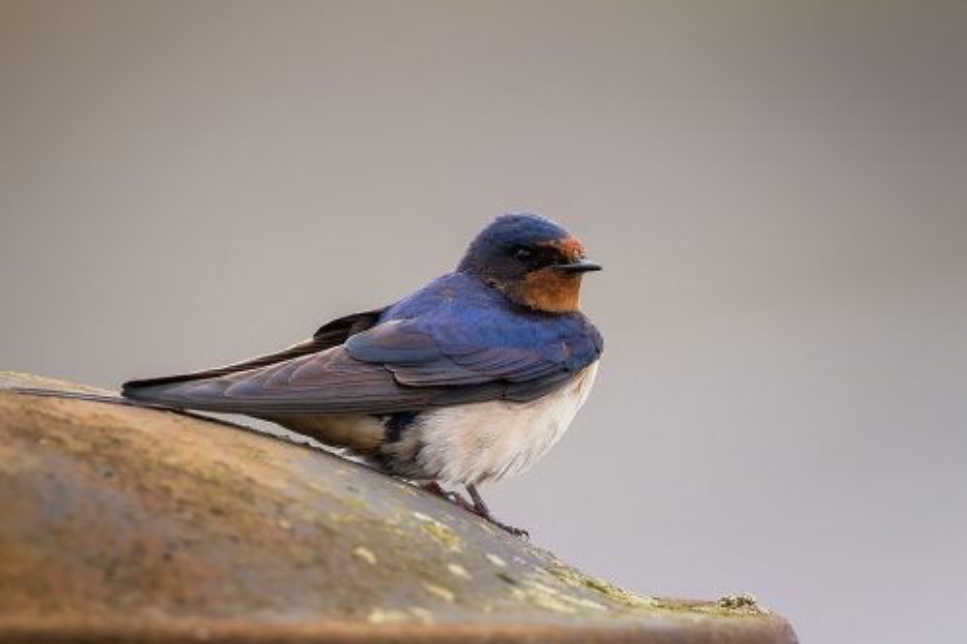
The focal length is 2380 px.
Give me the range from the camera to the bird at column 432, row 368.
I'd estimate 60.4 cm.
